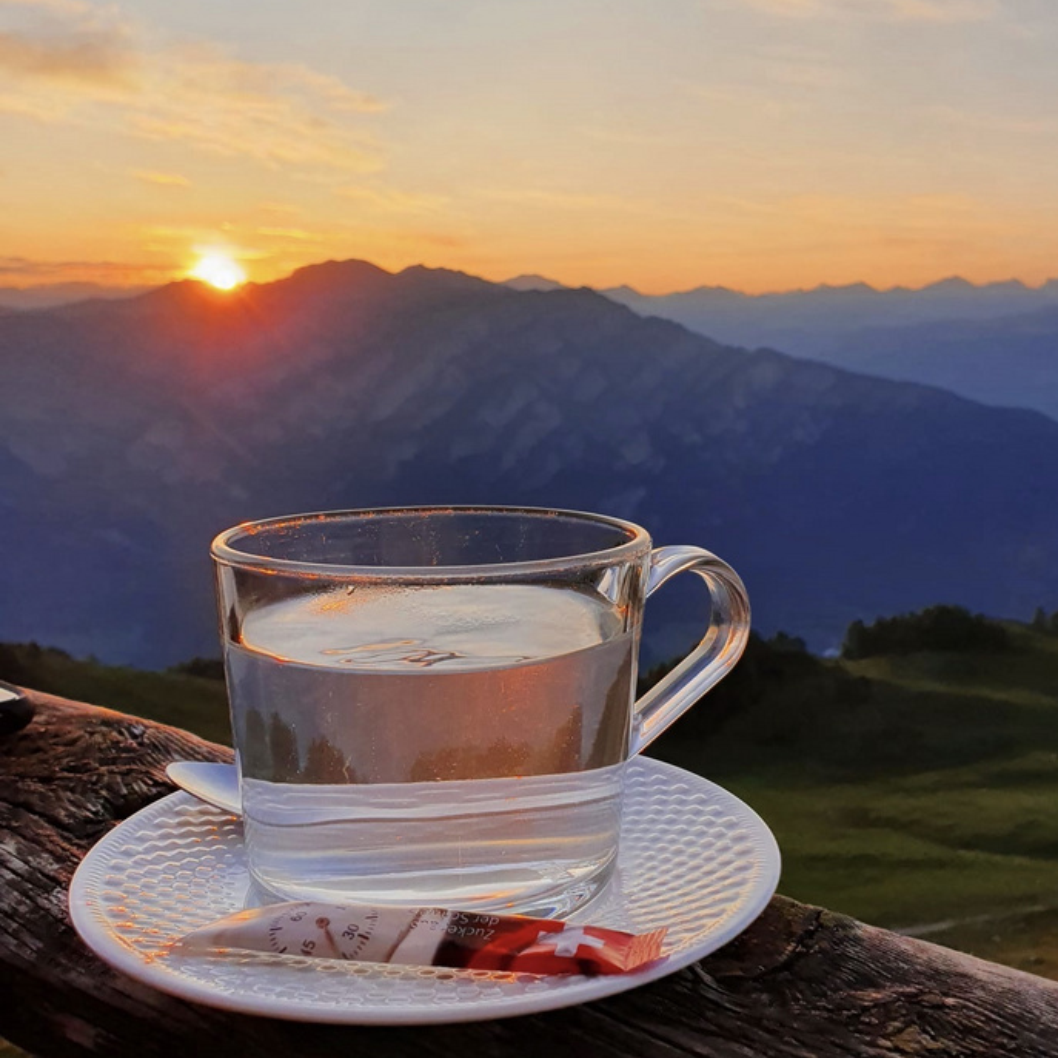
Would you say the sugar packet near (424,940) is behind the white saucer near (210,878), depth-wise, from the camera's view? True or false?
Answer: False.
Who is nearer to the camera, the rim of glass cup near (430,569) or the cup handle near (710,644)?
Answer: The rim of glass cup is closest.
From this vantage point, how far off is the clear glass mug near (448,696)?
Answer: That's 36.2 cm.
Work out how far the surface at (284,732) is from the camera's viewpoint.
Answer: 37.5 cm.
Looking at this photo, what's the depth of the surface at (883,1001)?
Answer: 35.4 cm.
